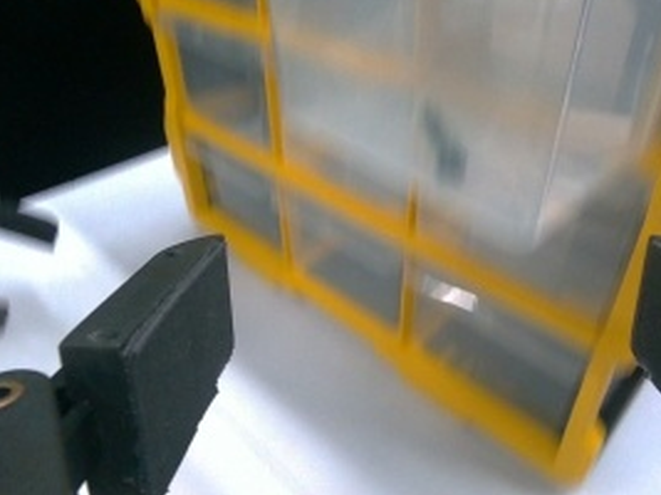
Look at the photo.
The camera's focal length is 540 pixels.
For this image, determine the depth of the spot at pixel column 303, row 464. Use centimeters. ~33.2 centimeters
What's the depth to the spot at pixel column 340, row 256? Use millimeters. ~375 millimeters
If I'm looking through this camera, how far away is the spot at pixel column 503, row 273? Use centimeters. ~27.5 centimeters
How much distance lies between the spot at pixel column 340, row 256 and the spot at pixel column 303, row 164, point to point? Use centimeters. ~6.8 centimeters
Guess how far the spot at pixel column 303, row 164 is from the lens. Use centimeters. ~36.8 centimeters
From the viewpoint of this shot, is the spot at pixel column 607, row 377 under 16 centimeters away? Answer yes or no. No
